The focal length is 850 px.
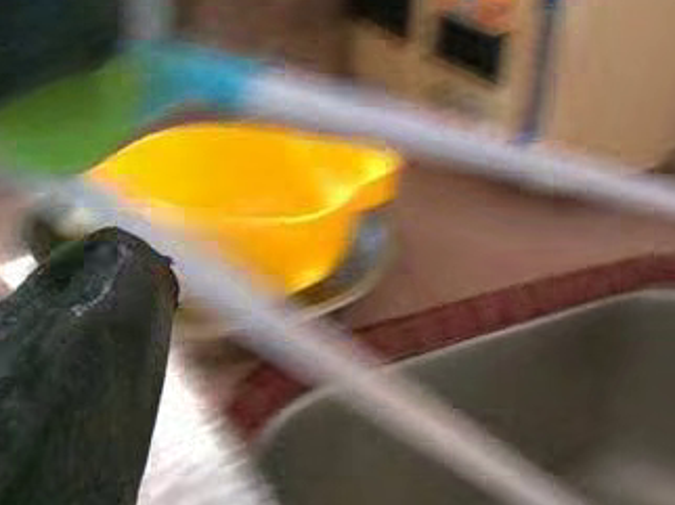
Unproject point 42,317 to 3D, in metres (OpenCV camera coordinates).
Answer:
(-0.025, 0.006, 0.075)

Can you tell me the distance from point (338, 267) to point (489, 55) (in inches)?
7.56

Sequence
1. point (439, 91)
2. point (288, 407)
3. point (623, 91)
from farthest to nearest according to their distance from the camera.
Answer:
point (439, 91)
point (623, 91)
point (288, 407)

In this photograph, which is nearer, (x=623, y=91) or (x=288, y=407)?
(x=288, y=407)

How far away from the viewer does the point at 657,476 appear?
484mm

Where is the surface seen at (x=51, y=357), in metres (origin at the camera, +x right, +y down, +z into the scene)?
(-0.023, 0.008, 0.071)

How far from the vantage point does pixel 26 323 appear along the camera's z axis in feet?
0.243

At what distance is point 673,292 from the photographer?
0.448 metres

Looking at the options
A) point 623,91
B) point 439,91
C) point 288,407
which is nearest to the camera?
point 288,407

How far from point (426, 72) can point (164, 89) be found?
0.438 metres

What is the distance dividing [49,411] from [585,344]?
40.8 cm

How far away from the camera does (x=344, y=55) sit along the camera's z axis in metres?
0.610

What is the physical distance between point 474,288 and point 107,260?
0.347 meters

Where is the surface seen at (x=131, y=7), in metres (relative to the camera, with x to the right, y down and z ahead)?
(-0.029, -0.035, 0.123)

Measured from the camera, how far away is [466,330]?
399mm

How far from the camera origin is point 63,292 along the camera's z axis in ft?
0.263

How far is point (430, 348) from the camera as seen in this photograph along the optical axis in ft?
1.278

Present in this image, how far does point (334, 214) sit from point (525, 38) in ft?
0.597

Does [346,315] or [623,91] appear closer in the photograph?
[346,315]

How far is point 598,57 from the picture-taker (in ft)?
1.443

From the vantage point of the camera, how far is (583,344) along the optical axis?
1.451 feet

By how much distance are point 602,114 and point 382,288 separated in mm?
168
